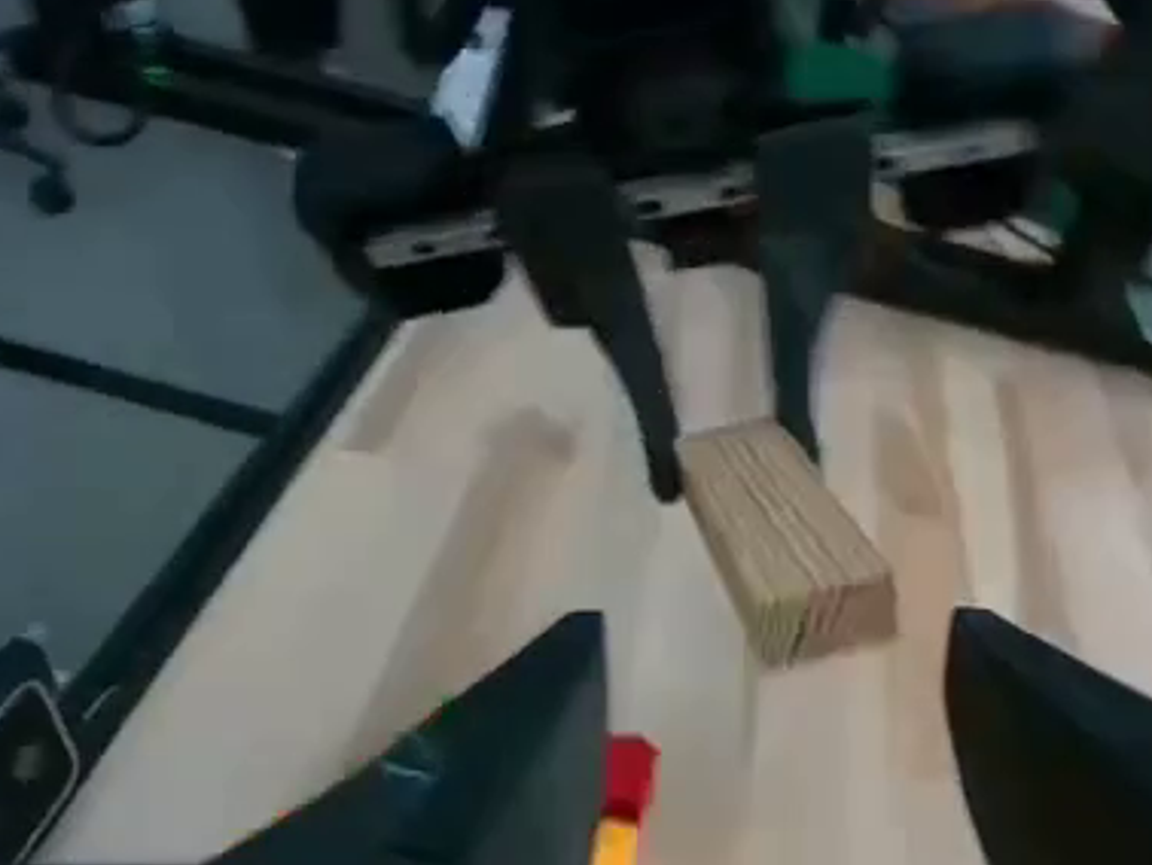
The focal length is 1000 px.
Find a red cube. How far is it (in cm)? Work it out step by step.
Position in the image: (632, 753)
Opposite edges: (626, 819), (634, 734)
Span in the image = √((634 − 626)² + (819 − 734)²) = 85 px
Real span ≈ 2.4 cm
Depth = focal length × real span ÷ span in the image = 1000 × 2.4 ÷ 85 = 28.2 cm
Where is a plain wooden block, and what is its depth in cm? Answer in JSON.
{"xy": [803, 564], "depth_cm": 17.3}
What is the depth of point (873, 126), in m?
0.215
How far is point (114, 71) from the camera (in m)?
0.568
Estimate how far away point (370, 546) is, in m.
0.361
